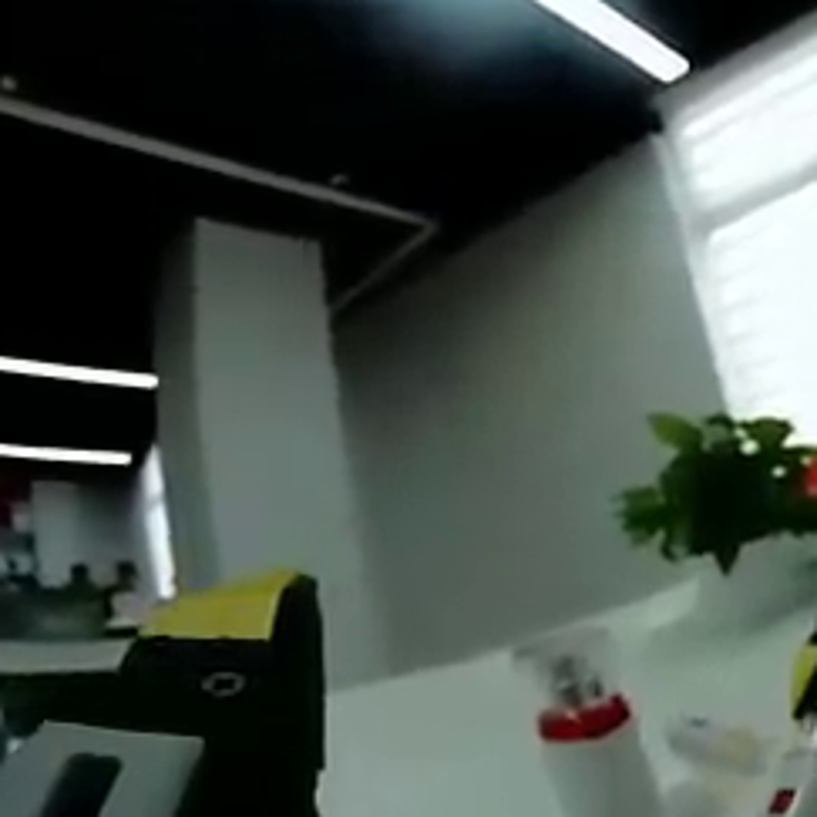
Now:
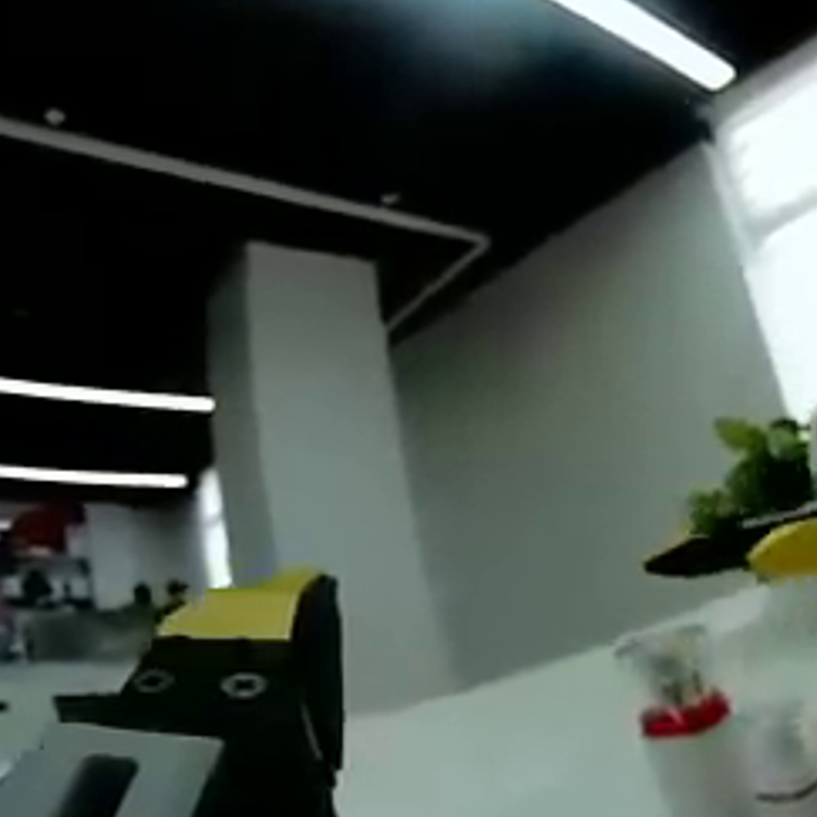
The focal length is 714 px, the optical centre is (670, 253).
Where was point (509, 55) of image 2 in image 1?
[474, 45]
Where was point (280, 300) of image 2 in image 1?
[226, 279]
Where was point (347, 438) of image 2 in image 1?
[289, 420]
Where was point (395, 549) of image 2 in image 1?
[334, 534]
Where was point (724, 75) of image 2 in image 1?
[678, 68]
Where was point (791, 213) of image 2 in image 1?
[739, 209]
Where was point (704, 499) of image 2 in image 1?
[635, 493]
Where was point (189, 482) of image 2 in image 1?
[134, 460]
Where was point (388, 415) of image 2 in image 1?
[330, 398]
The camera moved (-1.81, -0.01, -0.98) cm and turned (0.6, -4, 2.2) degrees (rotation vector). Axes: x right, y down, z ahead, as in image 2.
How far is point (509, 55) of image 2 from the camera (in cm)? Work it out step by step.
Same point in image 1: (474, 45)
Lens distortion: too large to triangulate
Depth ≈ 286.8 cm
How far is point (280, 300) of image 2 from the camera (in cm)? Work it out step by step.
Same point in image 1: (226, 279)
Lens distortion: too large to triangulate
Depth ≈ 311.4 cm
